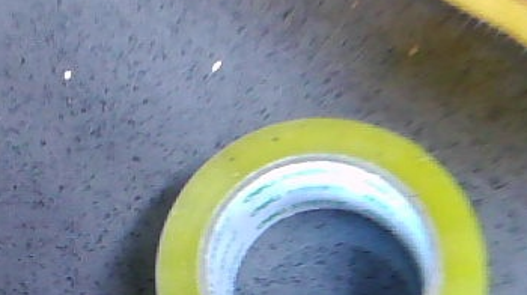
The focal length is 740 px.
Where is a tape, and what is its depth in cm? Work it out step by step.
Pixel: (295, 166)
Opposite edges: (157, 278), (485, 278)
Size in pixels = 485 - 157 = 328 px
Real size: about 11.4 cm
Depth = focal length * real size / size in pixels = 740 * 11.4 / 328 = 25.7 cm
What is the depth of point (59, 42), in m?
0.363
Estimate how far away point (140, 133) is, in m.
0.339
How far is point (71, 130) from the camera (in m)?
0.344
